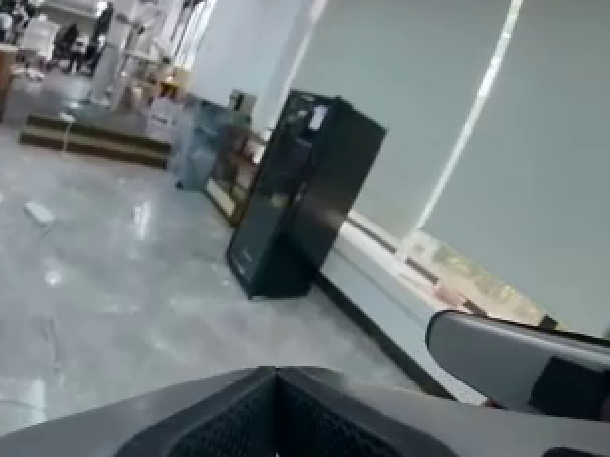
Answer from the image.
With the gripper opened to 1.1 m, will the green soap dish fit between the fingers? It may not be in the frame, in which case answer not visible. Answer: not visible
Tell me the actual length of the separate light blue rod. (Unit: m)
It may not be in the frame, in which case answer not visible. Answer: not visible
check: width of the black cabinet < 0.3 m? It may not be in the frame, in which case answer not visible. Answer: no
